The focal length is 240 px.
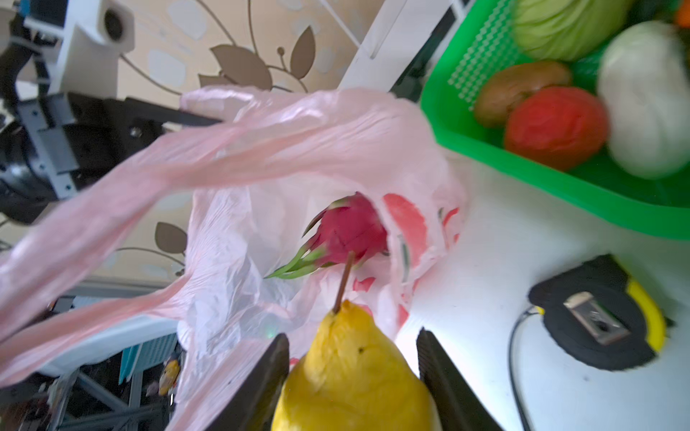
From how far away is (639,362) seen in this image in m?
0.17

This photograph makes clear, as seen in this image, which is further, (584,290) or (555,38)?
(555,38)

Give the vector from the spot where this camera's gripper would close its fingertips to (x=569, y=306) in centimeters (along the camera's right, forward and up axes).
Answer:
(17.3, 9.9, -2.3)

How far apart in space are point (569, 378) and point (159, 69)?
742mm

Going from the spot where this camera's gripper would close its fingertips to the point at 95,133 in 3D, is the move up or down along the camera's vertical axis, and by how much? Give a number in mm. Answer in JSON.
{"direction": "up", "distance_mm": 104}

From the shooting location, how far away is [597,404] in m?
0.19

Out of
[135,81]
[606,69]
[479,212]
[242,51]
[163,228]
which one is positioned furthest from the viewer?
[163,228]

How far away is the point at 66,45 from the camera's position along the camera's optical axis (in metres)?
0.17

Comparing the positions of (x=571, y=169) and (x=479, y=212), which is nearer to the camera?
(x=571, y=169)

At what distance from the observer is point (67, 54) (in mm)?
170

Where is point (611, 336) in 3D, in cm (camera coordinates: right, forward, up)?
(18.5, 17.4, -8.6)

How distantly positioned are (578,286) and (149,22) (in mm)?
718

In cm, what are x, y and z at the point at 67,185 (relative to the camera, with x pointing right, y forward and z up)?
(-19.7, 16.6, 1.6)

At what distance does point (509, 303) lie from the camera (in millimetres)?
248

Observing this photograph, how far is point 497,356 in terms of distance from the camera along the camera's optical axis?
0.24m

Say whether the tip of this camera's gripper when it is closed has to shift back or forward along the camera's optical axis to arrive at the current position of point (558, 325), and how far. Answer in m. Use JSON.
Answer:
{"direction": "forward", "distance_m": 0.102}

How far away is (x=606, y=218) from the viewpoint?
15.2 cm

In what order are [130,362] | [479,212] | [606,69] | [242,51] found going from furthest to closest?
[130,362], [242,51], [479,212], [606,69]

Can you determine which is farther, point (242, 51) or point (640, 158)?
point (242, 51)

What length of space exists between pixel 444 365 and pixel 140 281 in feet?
2.71

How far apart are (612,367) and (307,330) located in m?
0.24

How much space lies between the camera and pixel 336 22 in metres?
0.61

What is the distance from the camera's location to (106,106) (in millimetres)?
187

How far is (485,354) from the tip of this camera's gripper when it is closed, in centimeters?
22.4

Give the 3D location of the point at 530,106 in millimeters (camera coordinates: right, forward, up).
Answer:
(159, 218, 87)

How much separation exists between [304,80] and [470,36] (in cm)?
46.6
